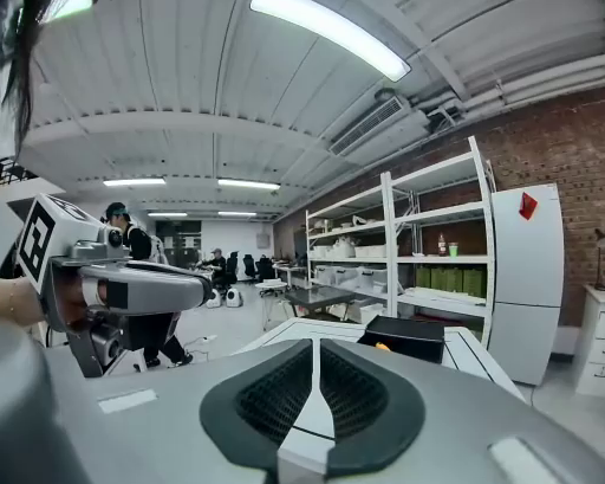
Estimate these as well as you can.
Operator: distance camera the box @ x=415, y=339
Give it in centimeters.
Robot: 43.6 cm
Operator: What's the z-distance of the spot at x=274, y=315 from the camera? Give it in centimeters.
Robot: 323.8 cm
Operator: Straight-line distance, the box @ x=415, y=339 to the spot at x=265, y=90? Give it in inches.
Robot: 100.5 in
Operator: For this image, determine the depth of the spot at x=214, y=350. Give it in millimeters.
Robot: 1869 mm
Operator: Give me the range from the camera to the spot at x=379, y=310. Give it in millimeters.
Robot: 2054 mm
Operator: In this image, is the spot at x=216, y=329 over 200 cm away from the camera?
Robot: yes
